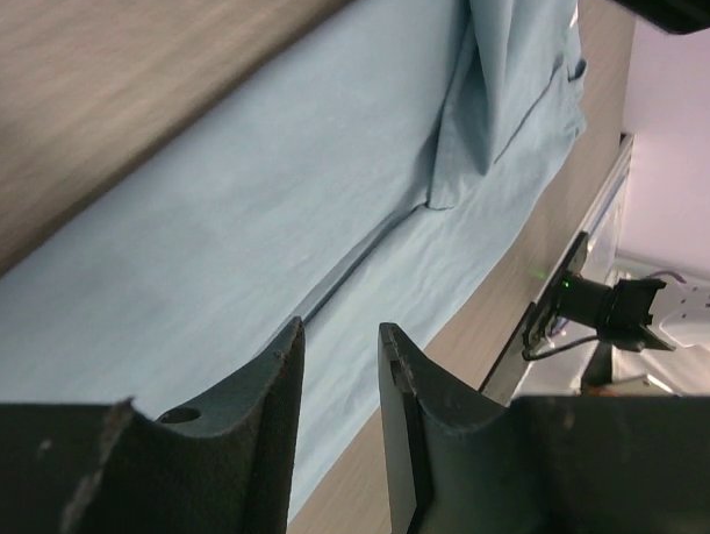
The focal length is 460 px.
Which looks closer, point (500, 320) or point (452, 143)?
point (452, 143)

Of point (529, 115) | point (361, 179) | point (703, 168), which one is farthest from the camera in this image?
point (703, 168)

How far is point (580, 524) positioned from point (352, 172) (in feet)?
0.736

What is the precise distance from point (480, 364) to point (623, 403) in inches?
19.77

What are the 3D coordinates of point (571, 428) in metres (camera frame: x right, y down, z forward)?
(0.016, 0.012, 0.032)

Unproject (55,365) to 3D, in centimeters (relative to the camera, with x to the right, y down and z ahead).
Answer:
(-10.3, 3.4, 15.5)

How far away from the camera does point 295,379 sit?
11.4cm

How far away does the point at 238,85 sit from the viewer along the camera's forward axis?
181mm

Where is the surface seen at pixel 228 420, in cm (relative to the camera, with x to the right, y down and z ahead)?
(-1.9, 2.3, 6.8)

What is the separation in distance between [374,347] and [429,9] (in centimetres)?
20.8

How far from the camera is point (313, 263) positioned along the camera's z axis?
0.791 ft

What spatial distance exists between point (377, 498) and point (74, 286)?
0.343 m

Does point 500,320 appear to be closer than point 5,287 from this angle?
No

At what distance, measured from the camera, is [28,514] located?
0.093ft

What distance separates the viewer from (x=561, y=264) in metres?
0.641

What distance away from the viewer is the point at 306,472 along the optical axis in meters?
0.295

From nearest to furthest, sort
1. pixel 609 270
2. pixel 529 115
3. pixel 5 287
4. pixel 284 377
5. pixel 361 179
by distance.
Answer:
pixel 284 377 < pixel 5 287 < pixel 361 179 < pixel 529 115 < pixel 609 270

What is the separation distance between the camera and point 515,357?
60.4 centimetres

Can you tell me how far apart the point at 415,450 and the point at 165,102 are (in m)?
0.147

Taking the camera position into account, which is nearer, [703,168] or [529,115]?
[529,115]

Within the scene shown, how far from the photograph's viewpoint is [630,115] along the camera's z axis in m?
0.714

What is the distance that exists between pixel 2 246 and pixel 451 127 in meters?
0.240

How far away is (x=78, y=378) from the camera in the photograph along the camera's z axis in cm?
16.2
